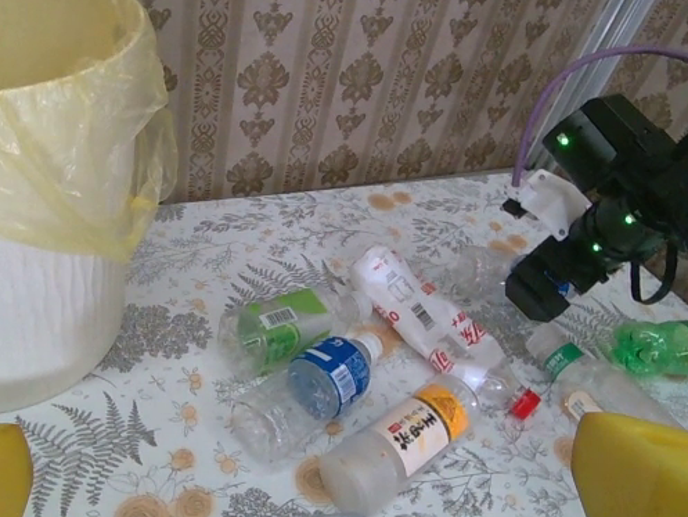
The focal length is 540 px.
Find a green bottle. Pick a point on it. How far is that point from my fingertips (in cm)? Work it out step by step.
Where the fingertips would meet: pixel (297, 445), depth ≈ 9.4 cm
Green bottle: pixel (674, 347), depth ≈ 58.5 cm
Forward = object depth − fingertip depth = 58.5 − 9.4 = 49.1 cm
Right of the fingertips ≈ 42.4 cm
Down from the fingertips ≈ 7.5 cm
Total distance = √(forward² + right² + down²) = √(49.1² + 42.4² + 7.5²) = 65.3 cm
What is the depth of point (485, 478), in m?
0.48
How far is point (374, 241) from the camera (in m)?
0.72
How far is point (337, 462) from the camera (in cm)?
42.0
